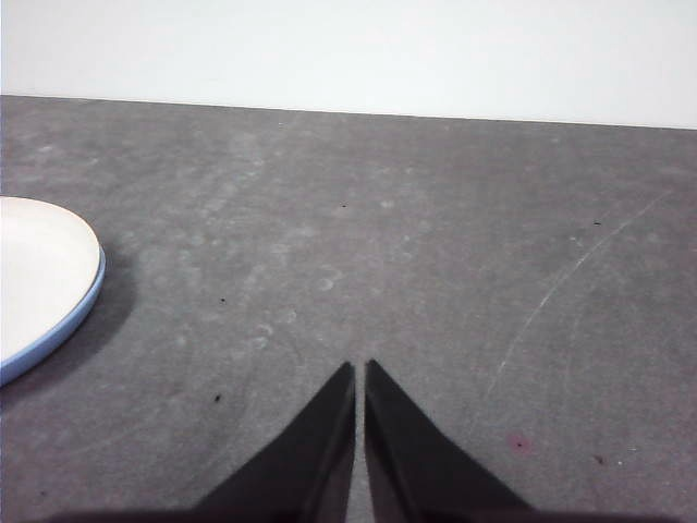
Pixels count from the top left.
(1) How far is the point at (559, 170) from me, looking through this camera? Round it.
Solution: It's roughly 53 cm from the lens.
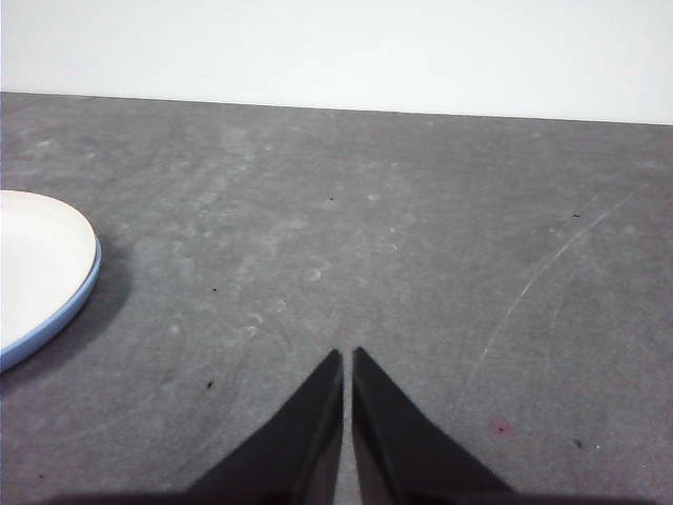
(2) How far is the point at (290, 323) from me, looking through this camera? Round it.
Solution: It's roughly 31 cm from the lens.
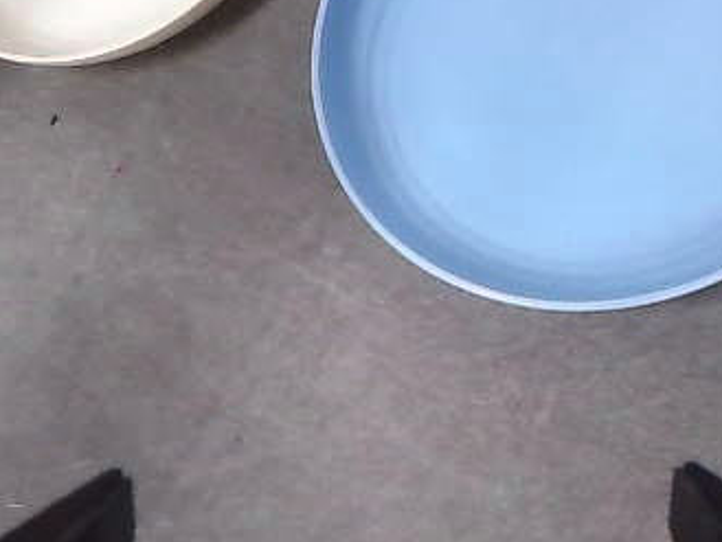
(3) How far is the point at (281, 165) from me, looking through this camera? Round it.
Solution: It's roughly 39 cm from the lens.
